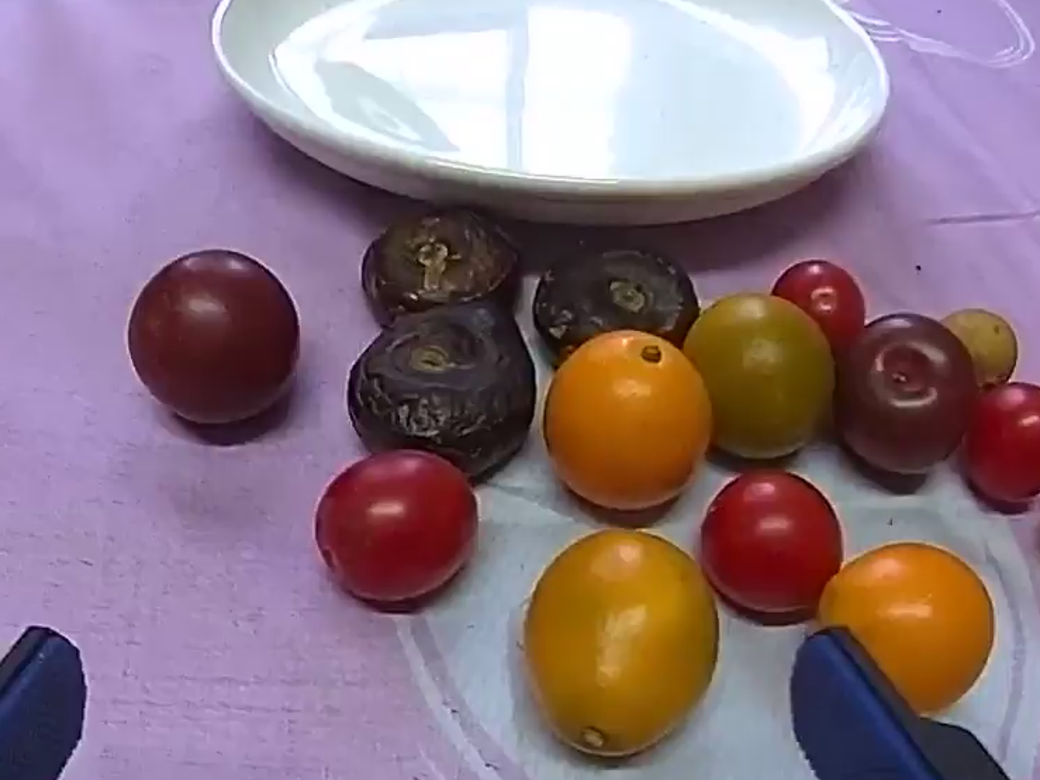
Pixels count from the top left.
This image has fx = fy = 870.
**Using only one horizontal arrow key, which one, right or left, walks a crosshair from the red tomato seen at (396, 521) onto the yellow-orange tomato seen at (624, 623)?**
Right.

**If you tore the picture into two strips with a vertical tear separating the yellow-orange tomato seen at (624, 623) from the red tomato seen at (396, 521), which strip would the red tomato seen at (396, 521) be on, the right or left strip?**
Left.

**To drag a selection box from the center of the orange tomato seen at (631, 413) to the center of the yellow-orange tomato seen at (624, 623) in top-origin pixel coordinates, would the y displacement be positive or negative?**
Positive.

